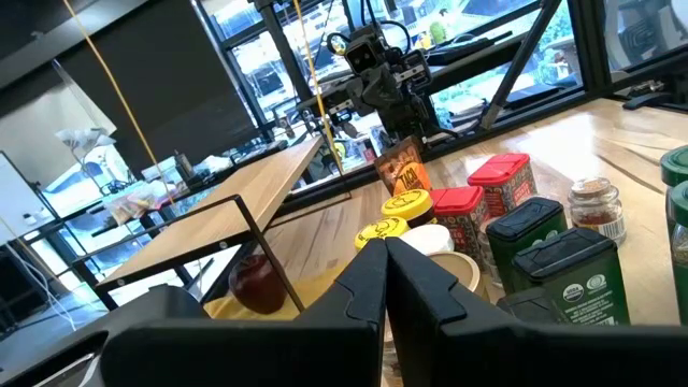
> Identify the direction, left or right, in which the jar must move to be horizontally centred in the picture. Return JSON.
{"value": "left"}
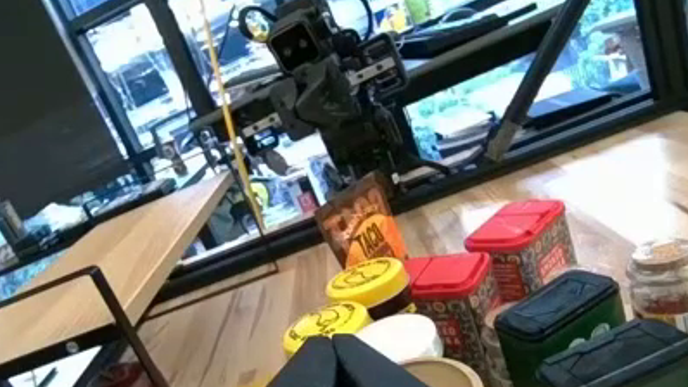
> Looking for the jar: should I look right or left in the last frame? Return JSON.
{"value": "right"}
